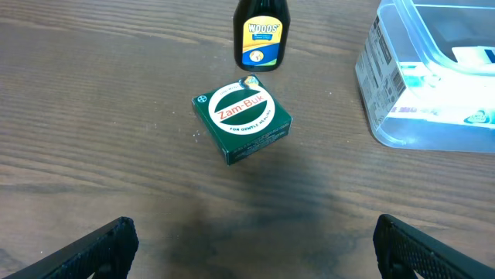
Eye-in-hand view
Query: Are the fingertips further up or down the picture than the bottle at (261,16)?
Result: In the picture, the fingertips appear further down.
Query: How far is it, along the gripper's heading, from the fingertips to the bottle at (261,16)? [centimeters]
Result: About 17.3 cm.
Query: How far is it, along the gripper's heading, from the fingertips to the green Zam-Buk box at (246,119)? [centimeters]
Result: About 12.5 cm.
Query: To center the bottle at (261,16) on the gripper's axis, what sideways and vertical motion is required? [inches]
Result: It's 0.4 in to the right and 2.9 in up in the gripper's frame.
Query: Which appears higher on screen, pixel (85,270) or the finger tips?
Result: In the picture, the finger tips appear higher than pixel (85,270).
